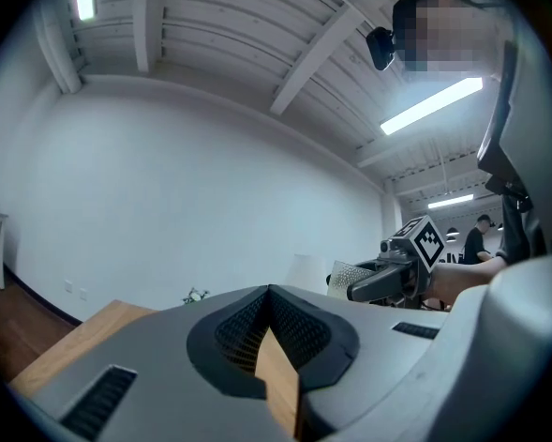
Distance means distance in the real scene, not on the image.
Input: Can you measure pixel <179, 107> to pixel <346, 175>? Tell me briefly.
Output: roughly 2.20 metres
Input: Give me the range from the camera to pixel <339, 167>. Tell me briefly.
Output: 1.79 metres, roughly.
Input: Find the depth of pixel <248, 136>. Tell me briefly.
Output: 1.25 metres from the camera.
Input: Does pixel <179, 107> appear closer to the camera than pixel <346, 175> in this picture? Return a boolean.
Output: true
Input: Give me the depth of pixel <320, 109>. Tell me briefly.
Output: Approximately 1.28 metres.
Input: From the camera, how far is pixel <293, 144>? Tell me briefly.
Output: The depth is 1.47 metres.
Input: Report the depth value at pixel <308, 116>. Tell me briefly.
Output: 1.41 metres from the camera.
Input: Next, the distance between pixel <248, 136> and pixel <320, 109>. Tell me briefly.
Output: ~0.90 metres
